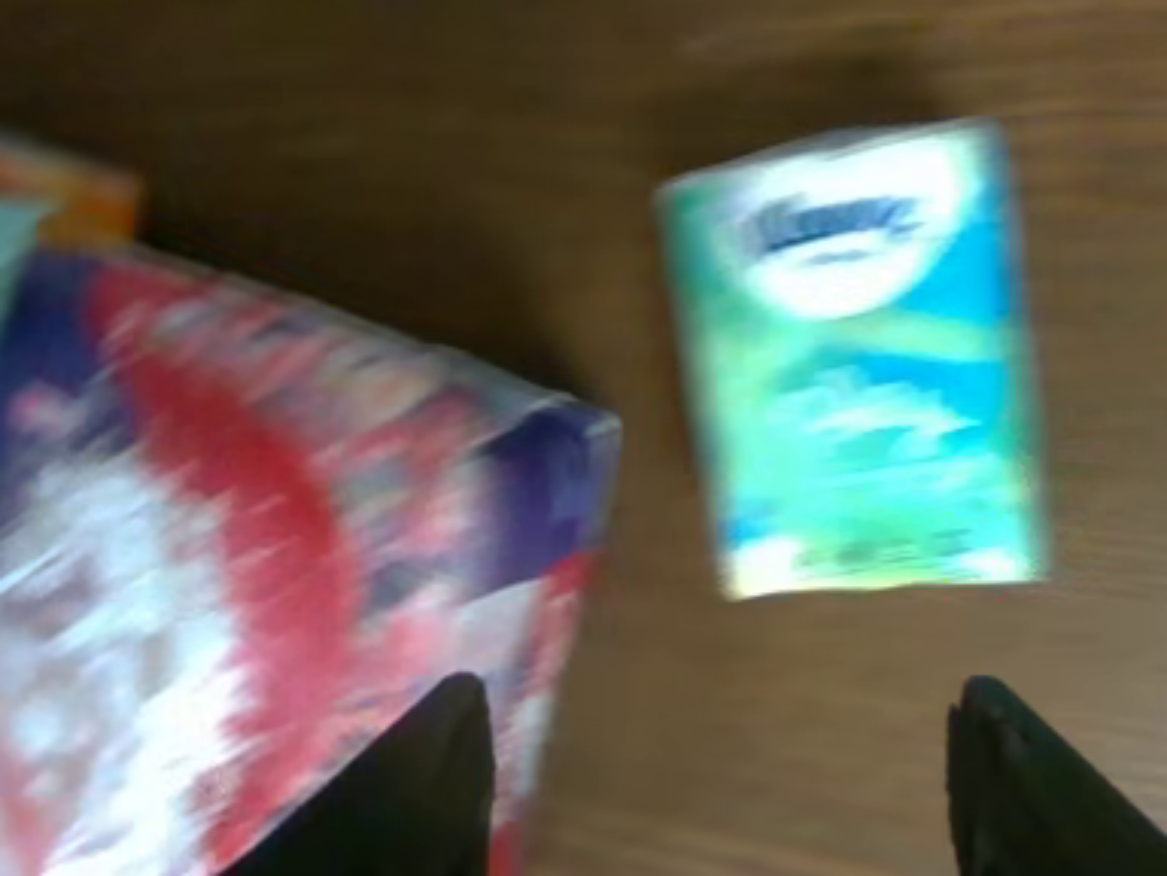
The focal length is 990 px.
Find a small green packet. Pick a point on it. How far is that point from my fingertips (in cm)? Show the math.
Where the fingertips would meet: pixel (706, 731), depth ≈ 9.5 cm
Small green packet: pixel (843, 235), depth ≈ 16.0 cm
Ahead = object depth − fingertip depth = 16.0 − 9.5 = 6.5 cm
Right of the fingertips ≈ 2.2 cm
Down from the fingertips ≈ -5.6 cm
Straight-line distance = √(ahead² + right² + down²) = √(6.5² + 2.2² + (-5.6)²) = 8.9 cm
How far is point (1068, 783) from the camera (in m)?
0.071
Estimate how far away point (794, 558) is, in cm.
16.6
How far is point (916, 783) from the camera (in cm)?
19.5
